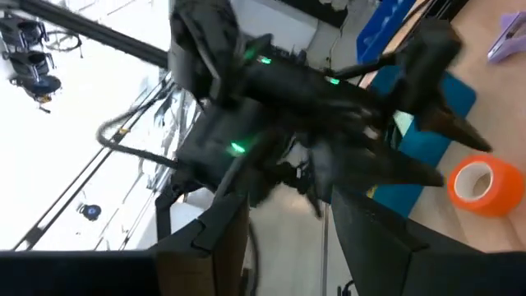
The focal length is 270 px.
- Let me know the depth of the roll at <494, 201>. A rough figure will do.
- approx. 25 cm
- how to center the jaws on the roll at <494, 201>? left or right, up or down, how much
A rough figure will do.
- right: 21 cm; down: 8 cm
